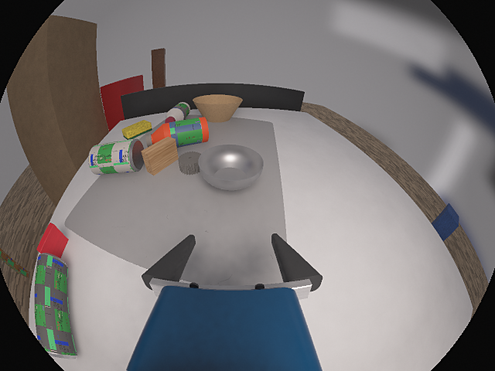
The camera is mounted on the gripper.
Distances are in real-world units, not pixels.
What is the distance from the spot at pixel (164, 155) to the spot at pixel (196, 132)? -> approximately 95 mm
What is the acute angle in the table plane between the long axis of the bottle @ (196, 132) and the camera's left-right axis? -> approximately 28°
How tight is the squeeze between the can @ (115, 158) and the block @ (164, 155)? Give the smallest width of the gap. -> approximately 15 mm
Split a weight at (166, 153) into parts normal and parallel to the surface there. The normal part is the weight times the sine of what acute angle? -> approximately 0°
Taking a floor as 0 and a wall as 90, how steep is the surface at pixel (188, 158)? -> approximately 1°
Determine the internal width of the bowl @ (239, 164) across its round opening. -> approximately 105 mm
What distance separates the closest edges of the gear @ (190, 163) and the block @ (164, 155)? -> approximately 23 mm
